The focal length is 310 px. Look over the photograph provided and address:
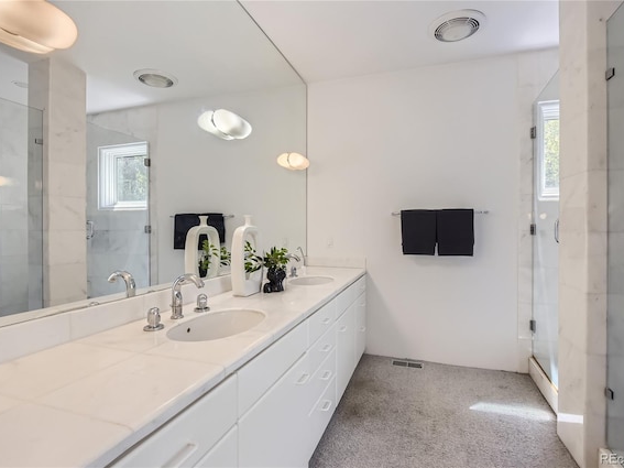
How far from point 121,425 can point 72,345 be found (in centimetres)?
59

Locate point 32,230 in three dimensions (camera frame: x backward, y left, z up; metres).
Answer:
(-0.99, 0.89, 0.01)

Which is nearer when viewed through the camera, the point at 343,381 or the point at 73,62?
the point at 73,62

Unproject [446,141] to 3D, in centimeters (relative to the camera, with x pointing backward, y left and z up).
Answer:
(-250, -111, 77)

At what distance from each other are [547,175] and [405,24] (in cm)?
147

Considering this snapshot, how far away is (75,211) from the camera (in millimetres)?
1105

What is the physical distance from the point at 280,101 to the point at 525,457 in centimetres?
282

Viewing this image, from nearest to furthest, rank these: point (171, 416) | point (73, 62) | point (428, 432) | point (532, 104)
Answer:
point (171, 416)
point (73, 62)
point (428, 432)
point (532, 104)

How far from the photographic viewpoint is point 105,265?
1217 millimetres

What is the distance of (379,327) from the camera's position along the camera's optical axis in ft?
8.83

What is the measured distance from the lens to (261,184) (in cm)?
238

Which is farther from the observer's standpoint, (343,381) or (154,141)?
(343,381)

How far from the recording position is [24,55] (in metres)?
0.96

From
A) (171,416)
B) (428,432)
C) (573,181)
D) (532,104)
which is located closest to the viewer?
(171,416)

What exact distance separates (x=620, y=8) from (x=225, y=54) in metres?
1.99

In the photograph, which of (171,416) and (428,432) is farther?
(428,432)

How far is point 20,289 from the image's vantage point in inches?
38.4

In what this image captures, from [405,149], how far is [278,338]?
6.83 feet

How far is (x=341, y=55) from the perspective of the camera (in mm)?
2410

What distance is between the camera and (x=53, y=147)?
41.3 inches

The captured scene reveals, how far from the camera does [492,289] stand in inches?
94.7

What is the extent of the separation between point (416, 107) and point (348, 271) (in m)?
1.51

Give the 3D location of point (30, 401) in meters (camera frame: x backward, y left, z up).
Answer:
(-0.67, 0.60, -0.36)
